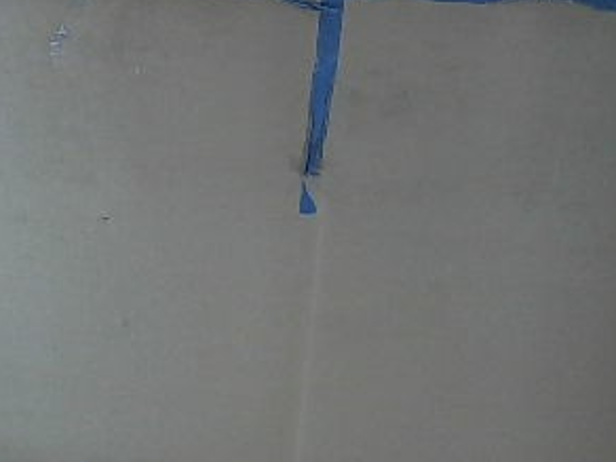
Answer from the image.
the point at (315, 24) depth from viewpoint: 17.1 in
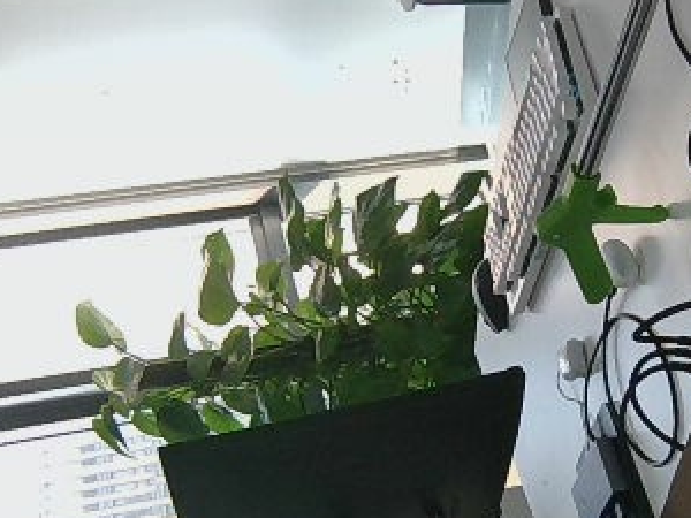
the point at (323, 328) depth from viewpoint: 120.0 in
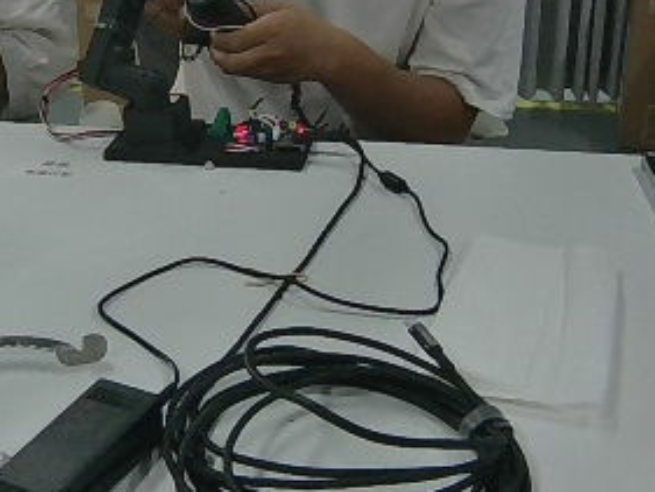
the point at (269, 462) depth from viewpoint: 23.8 in
